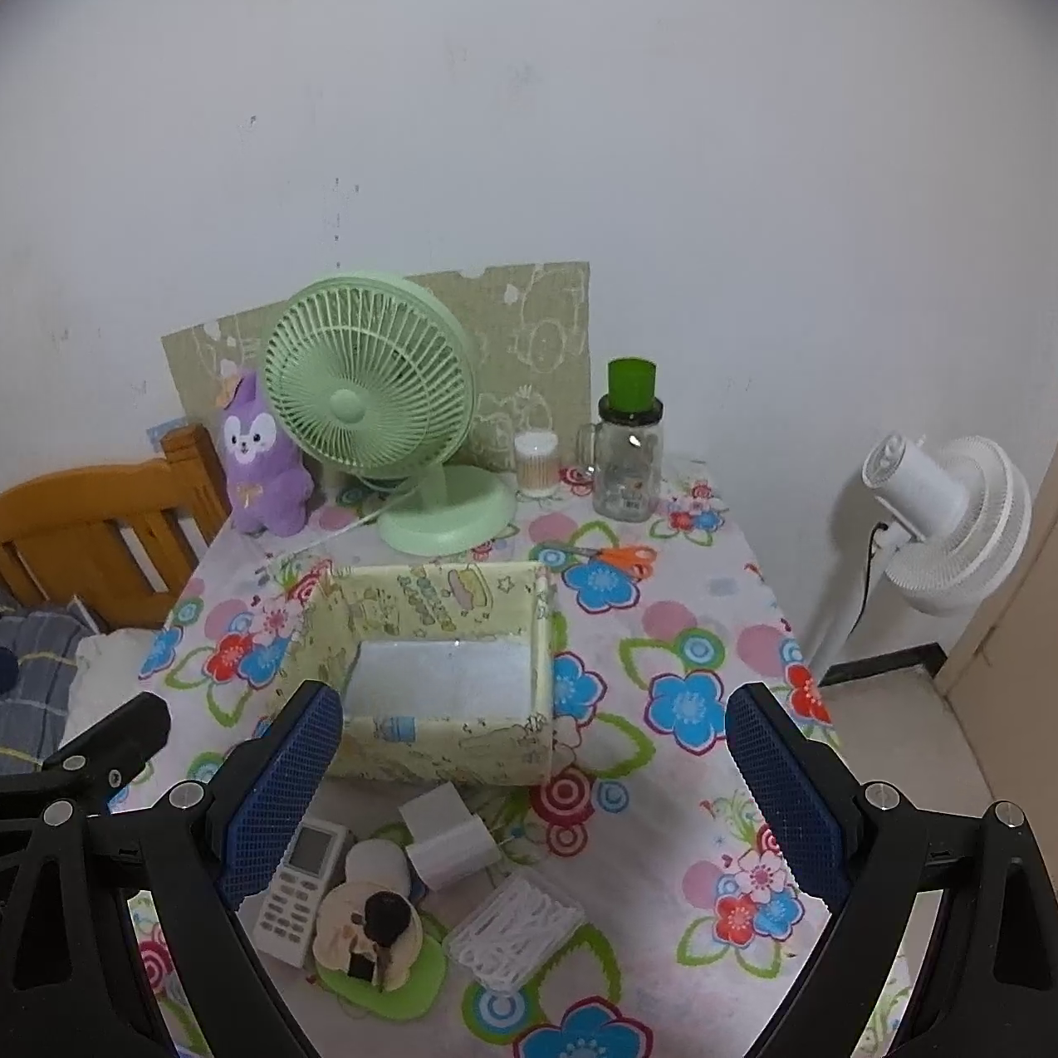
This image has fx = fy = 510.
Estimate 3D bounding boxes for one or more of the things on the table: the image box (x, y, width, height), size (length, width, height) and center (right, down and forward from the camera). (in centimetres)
- white small box: [399, 783, 102, 108], [6.8, 5.6, 4.4], [-5.9, 21.2, 30.7] cm

